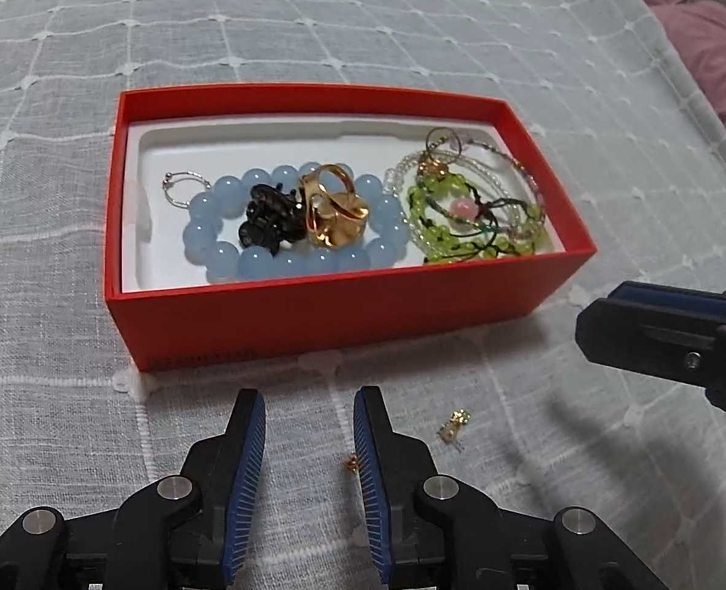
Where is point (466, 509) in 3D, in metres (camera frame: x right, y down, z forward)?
(0.020, 0.039, 0.075)

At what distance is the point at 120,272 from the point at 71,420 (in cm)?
6.1

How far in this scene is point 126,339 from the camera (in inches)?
4.94

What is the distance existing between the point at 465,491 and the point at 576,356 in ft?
0.505

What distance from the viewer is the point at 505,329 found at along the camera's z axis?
206 millimetres

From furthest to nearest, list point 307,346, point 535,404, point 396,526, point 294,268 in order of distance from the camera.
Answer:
point 535,404
point 307,346
point 294,268
point 396,526

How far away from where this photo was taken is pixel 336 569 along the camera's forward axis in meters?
0.131

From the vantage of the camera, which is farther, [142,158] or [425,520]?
[142,158]

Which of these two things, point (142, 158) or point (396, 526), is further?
point (142, 158)

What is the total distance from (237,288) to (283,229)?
0.117 ft

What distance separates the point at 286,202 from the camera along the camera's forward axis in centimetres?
14.3

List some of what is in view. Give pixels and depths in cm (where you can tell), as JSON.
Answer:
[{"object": "black clip", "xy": [266, 222], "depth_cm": 14.3}, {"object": "red box", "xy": [345, 320], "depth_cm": 15.4}, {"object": "blue bead bracelet", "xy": [217, 258]}]

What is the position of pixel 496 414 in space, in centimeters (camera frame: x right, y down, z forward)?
(5.8, 5.1, 18.1)

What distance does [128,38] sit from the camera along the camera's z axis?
25.6cm

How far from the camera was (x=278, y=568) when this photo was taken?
0.126 m

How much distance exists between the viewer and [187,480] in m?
0.078

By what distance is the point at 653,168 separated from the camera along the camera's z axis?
1.126ft

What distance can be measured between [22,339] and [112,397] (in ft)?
0.153
